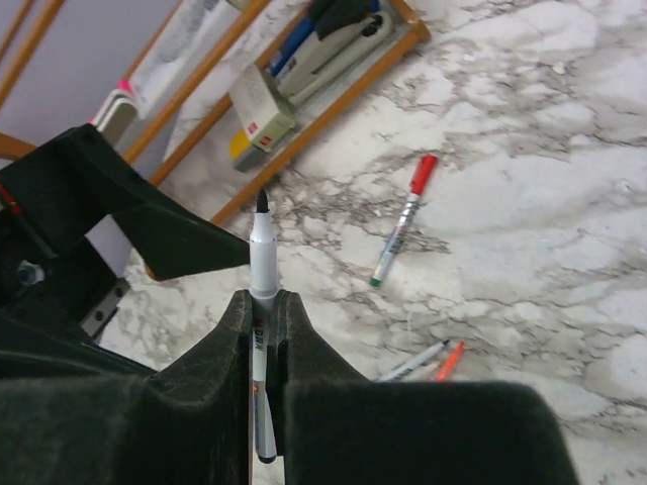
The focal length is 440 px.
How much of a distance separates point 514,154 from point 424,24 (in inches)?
6.80

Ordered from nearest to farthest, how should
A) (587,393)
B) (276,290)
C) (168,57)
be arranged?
1. (276,290)
2. (587,393)
3. (168,57)

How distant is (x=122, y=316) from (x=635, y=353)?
0.687m

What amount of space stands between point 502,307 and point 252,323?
1.008ft

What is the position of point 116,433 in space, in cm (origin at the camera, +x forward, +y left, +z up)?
(3.0, 1.5, -1.4)

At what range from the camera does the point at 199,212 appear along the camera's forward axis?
65.3 centimetres

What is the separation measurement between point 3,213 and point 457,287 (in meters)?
0.347

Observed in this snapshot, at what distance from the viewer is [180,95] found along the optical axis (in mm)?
466

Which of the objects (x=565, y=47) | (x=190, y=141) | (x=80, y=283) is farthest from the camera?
(x=190, y=141)

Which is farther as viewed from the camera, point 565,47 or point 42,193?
point 565,47

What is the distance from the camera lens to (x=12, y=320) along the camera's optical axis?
0.158 meters

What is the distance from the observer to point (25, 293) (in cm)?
19.7

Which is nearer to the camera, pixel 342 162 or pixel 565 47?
pixel 565 47

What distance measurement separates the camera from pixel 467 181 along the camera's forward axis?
16.63 inches

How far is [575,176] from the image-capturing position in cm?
37.0

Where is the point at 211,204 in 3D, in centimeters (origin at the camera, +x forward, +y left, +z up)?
(64.0, 16.6, 5.6)

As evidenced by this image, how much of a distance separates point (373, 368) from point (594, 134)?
0.907ft

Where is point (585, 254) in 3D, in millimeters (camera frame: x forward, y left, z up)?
(352, -201, -9)

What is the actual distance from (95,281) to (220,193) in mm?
399

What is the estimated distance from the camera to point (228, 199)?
619 millimetres

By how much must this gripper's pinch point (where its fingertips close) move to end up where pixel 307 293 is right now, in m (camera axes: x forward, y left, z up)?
(0.351, 0.000, -0.039)

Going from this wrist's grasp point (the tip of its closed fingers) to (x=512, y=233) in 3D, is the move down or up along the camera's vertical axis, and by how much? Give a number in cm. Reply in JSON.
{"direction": "up", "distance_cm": 2.7}

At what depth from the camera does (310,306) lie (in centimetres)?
49.1

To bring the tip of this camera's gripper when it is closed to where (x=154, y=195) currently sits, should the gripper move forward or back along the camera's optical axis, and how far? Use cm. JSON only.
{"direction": "forward", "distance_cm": 8.8}

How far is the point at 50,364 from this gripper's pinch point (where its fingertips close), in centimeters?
8.8

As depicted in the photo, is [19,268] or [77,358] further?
[19,268]

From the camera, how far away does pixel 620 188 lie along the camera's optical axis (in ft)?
1.149
